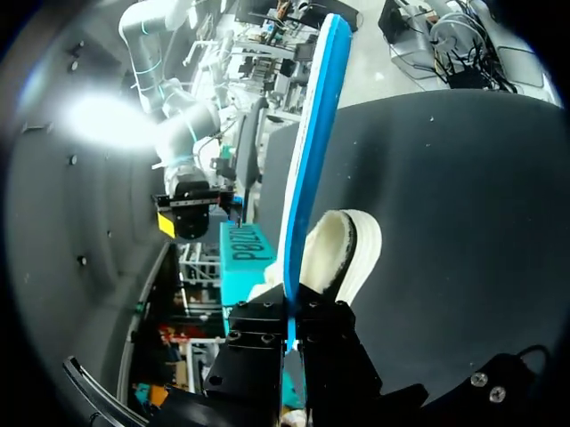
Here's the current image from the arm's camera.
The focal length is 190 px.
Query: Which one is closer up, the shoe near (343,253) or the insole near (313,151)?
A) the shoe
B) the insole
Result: B
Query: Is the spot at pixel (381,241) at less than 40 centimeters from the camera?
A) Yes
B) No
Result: A
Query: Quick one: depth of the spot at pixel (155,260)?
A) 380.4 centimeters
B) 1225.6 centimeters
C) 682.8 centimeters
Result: A
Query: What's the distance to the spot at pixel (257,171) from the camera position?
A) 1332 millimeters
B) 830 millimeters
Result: A
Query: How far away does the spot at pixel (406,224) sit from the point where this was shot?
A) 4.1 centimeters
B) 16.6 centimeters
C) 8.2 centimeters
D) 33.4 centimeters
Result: B
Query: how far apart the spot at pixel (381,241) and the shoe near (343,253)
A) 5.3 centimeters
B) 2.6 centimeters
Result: A
